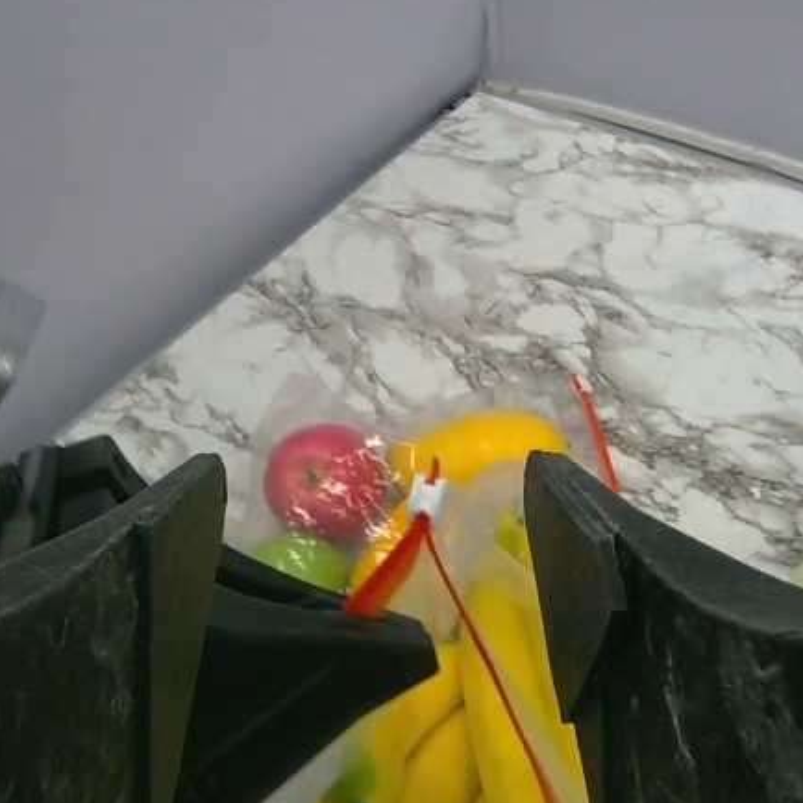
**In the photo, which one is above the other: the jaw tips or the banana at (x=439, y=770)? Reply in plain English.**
In the photo, the jaw tips are above the banana at (x=439, y=770).

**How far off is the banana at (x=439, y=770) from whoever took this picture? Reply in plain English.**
The camera is 0.305 m from the banana at (x=439, y=770).

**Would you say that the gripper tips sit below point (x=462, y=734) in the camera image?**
No.

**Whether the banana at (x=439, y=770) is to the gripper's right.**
yes

